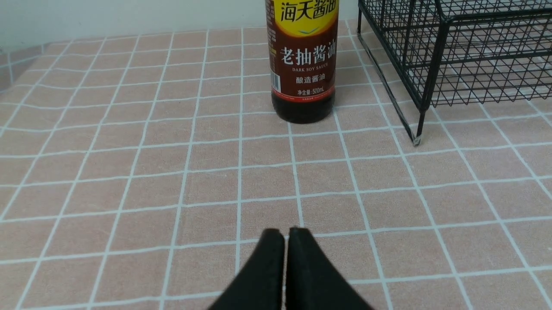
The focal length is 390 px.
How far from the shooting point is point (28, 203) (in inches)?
13.20

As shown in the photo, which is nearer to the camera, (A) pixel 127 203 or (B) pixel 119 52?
(A) pixel 127 203

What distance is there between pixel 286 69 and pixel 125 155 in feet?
0.58

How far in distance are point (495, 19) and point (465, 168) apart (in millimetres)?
125

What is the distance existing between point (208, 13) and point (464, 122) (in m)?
0.38

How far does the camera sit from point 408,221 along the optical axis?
307 mm

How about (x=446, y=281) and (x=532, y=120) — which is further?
(x=532, y=120)

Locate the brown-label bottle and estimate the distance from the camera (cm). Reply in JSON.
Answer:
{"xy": [301, 64], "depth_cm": 35.4}

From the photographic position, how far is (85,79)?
487 millimetres

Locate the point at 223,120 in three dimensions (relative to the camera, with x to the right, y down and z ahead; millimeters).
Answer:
(-58, -42, 415)

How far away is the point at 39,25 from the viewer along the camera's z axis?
564 mm

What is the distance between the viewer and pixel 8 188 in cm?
35.0

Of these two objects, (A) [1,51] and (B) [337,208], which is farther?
(A) [1,51]

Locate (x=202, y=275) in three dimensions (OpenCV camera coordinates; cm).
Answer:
(-5.4, 8.3, 27.9)

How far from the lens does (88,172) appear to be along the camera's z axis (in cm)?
36.2

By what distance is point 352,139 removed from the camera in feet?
1.26

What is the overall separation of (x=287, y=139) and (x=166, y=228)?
0.15m

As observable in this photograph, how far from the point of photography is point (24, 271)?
0.940 feet
